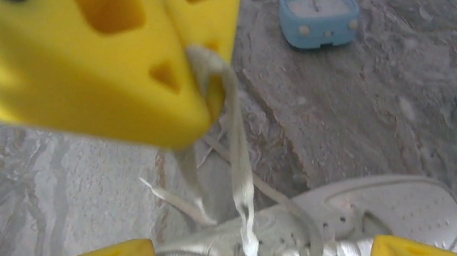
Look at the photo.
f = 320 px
If someone blew on the white shoe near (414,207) from the side facing the middle of the photo, which way would it drift in the image, right or left?
right
To shove the white shoe toward the middle of the image, which side of it do you press on, left or right?
right
